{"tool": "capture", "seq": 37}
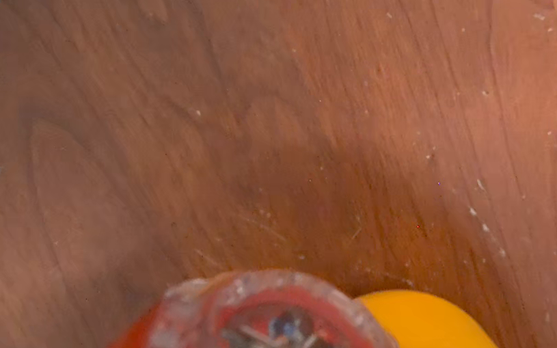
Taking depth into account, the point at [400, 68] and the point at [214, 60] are 2.3 in apart.
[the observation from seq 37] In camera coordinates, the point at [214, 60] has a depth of 6.0 in.
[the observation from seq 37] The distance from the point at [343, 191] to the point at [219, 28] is 2.4 in.
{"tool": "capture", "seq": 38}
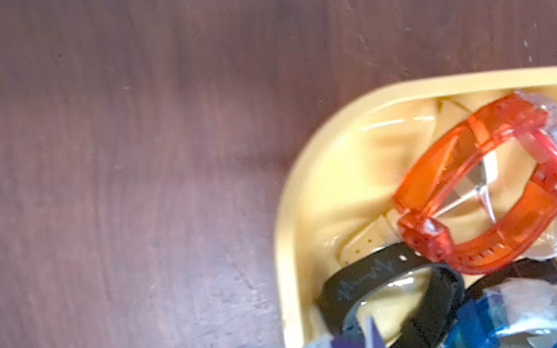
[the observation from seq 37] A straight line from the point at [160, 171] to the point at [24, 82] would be 1.7 in long.
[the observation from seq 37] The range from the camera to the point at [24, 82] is 6.3 in.
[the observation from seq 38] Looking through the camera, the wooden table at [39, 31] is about 8.0 in away.
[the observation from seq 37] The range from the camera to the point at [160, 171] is 6.3 in.
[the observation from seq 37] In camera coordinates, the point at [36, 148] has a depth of 6.4 in.
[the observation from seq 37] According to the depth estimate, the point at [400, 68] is 5.7 in from the camera.
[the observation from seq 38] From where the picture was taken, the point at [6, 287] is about 8.7 in away.
